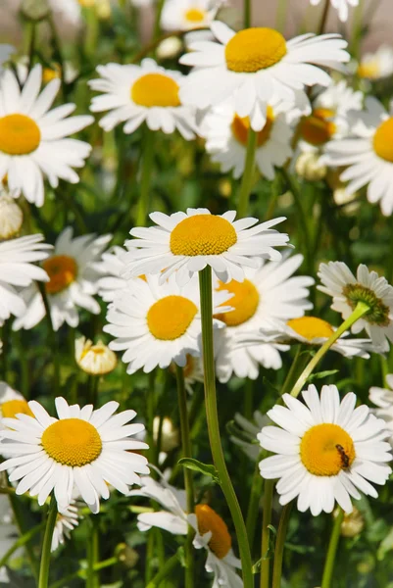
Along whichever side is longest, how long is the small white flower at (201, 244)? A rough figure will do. 44 millimetres.
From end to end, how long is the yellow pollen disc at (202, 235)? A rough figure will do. 18 millimetres.
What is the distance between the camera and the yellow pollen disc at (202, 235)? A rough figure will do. 401 millimetres.
